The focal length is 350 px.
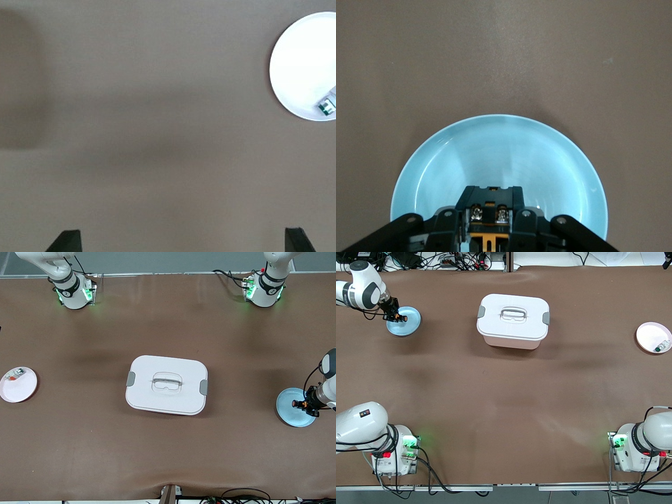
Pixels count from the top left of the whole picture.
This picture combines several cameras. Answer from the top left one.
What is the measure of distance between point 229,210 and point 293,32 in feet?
1.146

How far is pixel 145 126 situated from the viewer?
2.087ft

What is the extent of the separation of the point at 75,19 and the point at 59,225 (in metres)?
0.397

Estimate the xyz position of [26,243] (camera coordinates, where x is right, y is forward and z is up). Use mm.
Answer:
(-281, 734, -235)

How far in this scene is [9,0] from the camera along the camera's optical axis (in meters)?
0.607

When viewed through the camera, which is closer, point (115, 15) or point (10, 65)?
point (115, 15)

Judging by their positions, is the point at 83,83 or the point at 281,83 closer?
the point at 281,83

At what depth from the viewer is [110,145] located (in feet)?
2.148

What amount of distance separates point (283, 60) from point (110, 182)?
388 millimetres

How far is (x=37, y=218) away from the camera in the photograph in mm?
715

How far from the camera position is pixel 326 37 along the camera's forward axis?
550 mm

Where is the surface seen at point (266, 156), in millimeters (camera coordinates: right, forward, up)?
(181, 622, -56)

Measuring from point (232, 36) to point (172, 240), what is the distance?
1.345 feet

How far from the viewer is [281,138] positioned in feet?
2.002

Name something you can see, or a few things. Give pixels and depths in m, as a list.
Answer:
- pink plate (311, 59): 0.563 m

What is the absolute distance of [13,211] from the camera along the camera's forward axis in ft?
2.354

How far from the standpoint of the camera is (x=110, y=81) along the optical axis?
2.043 ft

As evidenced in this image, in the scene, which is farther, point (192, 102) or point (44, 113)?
point (44, 113)
